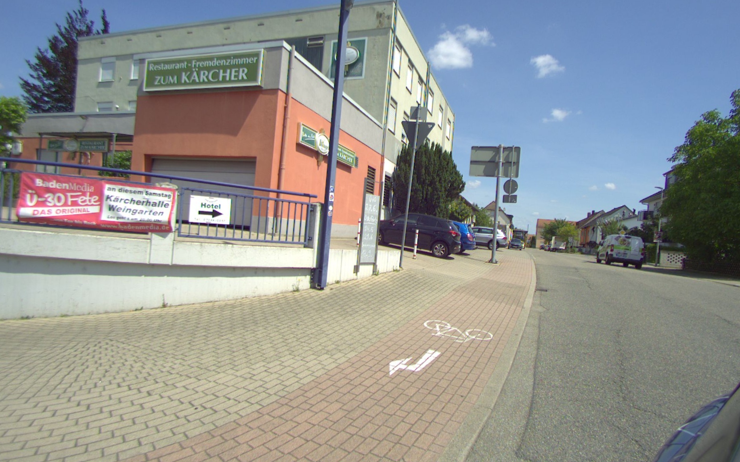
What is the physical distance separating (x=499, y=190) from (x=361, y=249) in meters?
10.1

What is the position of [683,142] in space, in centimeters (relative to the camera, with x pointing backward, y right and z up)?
(-2380, 1857, 506)

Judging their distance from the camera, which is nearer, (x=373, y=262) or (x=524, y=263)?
(x=373, y=262)

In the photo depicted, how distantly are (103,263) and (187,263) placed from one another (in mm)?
1144

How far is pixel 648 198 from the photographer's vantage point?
54841mm

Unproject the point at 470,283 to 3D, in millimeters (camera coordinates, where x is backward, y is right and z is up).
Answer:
(-9464, 2358, -1182)

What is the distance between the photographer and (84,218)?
574cm

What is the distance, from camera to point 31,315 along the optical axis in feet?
18.6

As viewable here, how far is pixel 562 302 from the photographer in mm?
8620

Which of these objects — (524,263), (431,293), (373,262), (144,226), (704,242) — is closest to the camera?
(144,226)

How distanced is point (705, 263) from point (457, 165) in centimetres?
1824

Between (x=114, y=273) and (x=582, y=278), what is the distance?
13240 millimetres

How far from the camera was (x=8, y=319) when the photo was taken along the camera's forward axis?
5.59m

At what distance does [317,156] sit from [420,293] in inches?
291

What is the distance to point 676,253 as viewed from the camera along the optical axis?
33.2 metres

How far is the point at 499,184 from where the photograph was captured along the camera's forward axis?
652 inches

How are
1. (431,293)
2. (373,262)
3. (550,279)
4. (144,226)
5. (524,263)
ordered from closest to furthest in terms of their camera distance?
(144,226) → (431,293) → (373,262) → (550,279) → (524,263)

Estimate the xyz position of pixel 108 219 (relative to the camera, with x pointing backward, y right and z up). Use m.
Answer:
(-5.77, -3.77, 0.15)

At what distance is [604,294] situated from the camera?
10133 millimetres

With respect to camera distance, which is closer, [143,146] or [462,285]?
[462,285]

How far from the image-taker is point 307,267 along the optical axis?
7.39 metres

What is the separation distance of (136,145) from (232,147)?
3.95 m

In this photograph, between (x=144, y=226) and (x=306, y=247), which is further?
(x=306, y=247)
